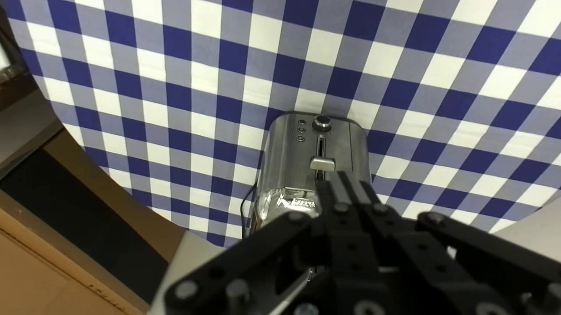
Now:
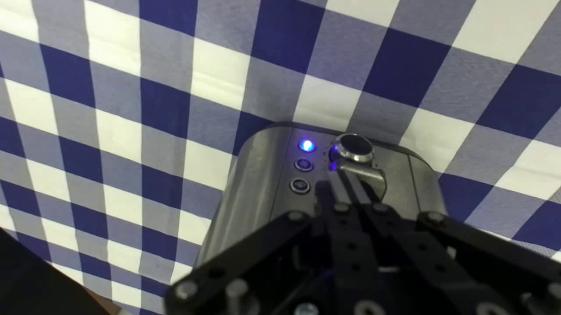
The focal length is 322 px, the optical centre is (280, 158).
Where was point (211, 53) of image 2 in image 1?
[253, 81]
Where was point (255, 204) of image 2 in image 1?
[282, 147]
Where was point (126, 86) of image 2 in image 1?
[208, 99]
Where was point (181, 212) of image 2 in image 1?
[236, 165]
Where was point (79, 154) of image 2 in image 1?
[179, 136]
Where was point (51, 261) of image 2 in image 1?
[150, 206]
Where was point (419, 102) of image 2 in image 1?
[353, 97]
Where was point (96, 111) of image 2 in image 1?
[191, 113]
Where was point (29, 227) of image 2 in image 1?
[140, 185]
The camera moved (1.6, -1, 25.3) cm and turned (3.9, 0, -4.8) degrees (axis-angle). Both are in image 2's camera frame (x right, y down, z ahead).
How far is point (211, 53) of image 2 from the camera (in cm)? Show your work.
Match in image 1: (253, 81)
Lens distortion: small
Corrected for the turn = (253, 81) rotated by (-3.9, 0, 4.8) degrees = (259, 102)
Disparity in y = 102 − 53 = 49 px
Pixels from centre = 102 − 158 = -56 px
Depth = (focal length × move down − pixels from centre × move ahead) / disparity = (322 × (-1) − (-56) × 25.3) / 49 = (-322 − (-1416.8)) / 49 = 1094.8 / 49 = 22.3 cm
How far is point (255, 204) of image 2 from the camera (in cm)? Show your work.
Match in image 1: (282, 147)
Lens distortion: small
Corrected for the turn = (282, 147) rotated by (-3.9, 0, 4.8) degrees = (282, 169)
Disparity in y = 169 − 204 = -35 px
Pixels from centre = 169 − 158 = 11 px
Depth = (focal length × move down − pixels from centre × move ahead) / disparity = (322 × (-1) − 11 × 25.3) / (-35) = (-322 − 278.3) / (-35) = -600.3 / (-35) = 17.2 cm
